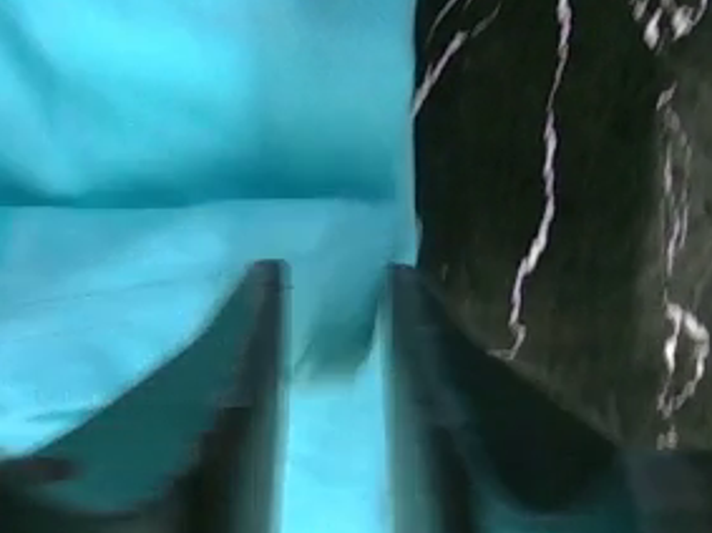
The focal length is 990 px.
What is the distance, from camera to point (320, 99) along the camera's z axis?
6.95 inches

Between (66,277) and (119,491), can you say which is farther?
(66,277)

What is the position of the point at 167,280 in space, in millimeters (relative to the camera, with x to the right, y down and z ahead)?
(-33, 2, 172)

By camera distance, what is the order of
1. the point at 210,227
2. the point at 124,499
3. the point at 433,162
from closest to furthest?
the point at 124,499, the point at 210,227, the point at 433,162

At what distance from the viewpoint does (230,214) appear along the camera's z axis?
0.571 ft

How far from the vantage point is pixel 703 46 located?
0.586 ft

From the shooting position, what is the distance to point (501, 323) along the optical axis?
0.654 ft

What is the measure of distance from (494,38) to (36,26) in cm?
8.8

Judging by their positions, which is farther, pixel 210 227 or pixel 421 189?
pixel 421 189

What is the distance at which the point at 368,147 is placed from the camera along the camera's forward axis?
17.7 centimetres

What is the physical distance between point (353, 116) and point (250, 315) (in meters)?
0.053

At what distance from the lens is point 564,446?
84 mm

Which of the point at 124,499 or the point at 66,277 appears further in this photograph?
the point at 66,277

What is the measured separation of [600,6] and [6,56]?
11.4 centimetres

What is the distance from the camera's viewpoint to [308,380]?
182 mm

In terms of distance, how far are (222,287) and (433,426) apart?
3.07 inches

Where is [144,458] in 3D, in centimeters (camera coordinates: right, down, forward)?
(-1.7, 1.5, 8.1)

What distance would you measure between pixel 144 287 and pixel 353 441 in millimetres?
50

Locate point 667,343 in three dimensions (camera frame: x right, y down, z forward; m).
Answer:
(0.061, 0.015, 0.195)

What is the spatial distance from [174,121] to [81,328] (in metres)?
0.041

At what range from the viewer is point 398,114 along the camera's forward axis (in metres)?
0.177

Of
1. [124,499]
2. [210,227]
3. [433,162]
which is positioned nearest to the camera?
[124,499]

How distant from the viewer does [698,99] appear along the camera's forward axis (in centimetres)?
18.1
